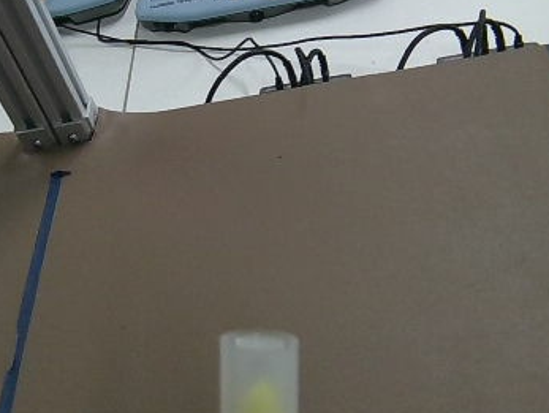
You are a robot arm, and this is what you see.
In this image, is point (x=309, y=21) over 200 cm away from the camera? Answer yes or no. No
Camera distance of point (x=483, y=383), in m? 0.418 m
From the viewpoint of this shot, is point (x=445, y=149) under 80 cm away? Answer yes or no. Yes
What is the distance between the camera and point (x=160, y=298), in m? 0.490 m
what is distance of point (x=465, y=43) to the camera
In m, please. 0.675 m
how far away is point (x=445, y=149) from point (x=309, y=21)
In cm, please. 35.3 cm
